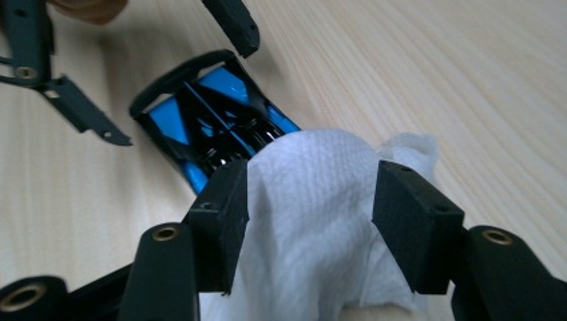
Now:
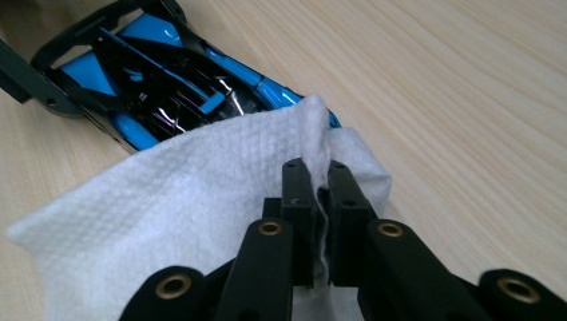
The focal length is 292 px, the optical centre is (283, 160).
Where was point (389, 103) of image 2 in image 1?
[434, 178]
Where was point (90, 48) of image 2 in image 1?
[173, 94]
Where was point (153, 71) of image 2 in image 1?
[222, 129]
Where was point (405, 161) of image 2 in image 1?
hidden
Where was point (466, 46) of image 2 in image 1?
[530, 125]
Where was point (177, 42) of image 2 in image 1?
[244, 98]
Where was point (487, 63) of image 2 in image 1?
[551, 148]
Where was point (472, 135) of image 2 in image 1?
[516, 227]
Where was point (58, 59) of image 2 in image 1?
[148, 106]
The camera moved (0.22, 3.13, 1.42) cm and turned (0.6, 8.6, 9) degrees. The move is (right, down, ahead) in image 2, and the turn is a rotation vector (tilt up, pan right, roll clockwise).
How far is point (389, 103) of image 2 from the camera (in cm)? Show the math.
Same point in image 1: (434, 178)
Lens distortion: small
Corrected for the turn = (434, 178) rotated by (-0.6, -8.6, -9) degrees = (383, 161)
Disparity in y = 161 - 103 = 58 px
Pixels from centre = 161 - 160 = 1 px
Depth = (focal length * move down - pixels from centre * move ahead) / disparity = (292 * 3.13 - 1 * 1.42) / 58 = (913.96 - 1.42) / 58 = 912.54 / 58 = 15.7 cm
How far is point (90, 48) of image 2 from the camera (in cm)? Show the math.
Same point in image 1: (173, 94)
Lens distortion: small
Corrected for the turn = (173, 94) rotated by (-0.6, -8.6, -9) degrees = (110, 115)
Disparity in y = 115 - 48 = 67 px
Pixels from centre = 115 - 160 = -45 px
Depth = (focal length * move down - pixels from centre * move ahead) / disparity = (292 * 3.13 - (-45) * 1.42) / 67 = (913.96 - (-63.9)) / 67 = 977.86 / 67 = 14.6 cm
